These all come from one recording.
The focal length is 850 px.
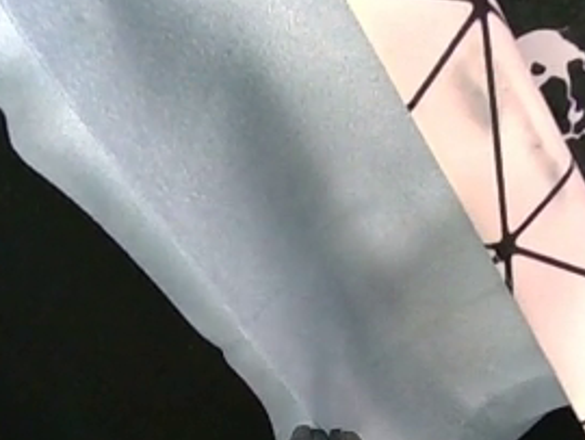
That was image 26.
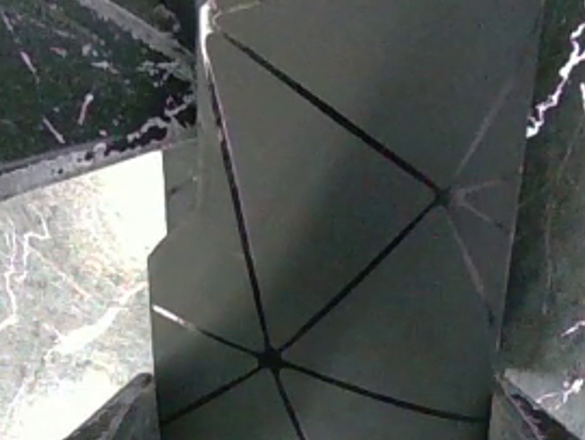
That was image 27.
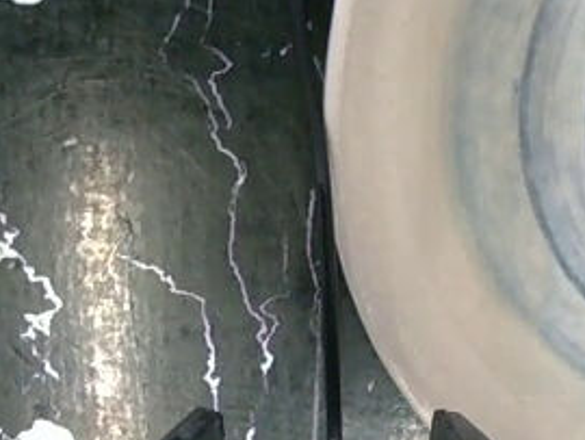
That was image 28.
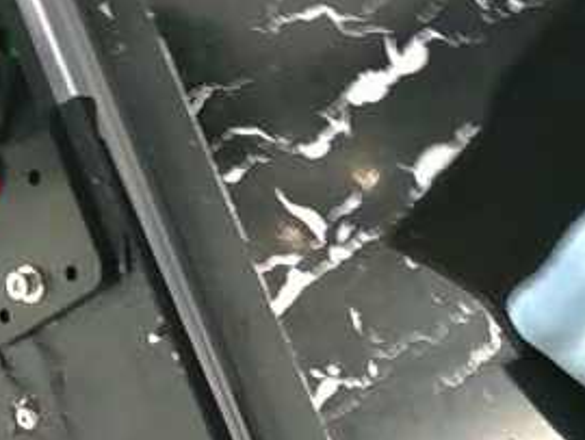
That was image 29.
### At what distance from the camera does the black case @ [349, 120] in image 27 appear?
Estimated at 114 mm.

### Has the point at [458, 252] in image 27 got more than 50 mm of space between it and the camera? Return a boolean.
True

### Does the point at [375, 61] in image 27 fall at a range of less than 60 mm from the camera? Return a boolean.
False

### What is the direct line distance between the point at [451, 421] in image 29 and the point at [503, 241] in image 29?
roughly 58 mm

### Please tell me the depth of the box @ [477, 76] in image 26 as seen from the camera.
About 119 mm from the camera.

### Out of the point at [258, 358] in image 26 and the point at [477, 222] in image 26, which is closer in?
The point at [477, 222] in image 26 is nearer.

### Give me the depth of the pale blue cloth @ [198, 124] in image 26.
I'd estimate 137 mm.

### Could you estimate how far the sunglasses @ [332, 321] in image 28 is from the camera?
186 mm from the camera.

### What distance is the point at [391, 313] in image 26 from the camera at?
Around 150 mm.

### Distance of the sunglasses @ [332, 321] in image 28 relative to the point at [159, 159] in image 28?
approx 51 mm

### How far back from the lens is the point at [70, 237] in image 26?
Its depth is about 145 mm.

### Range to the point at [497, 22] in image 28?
Around 152 mm.

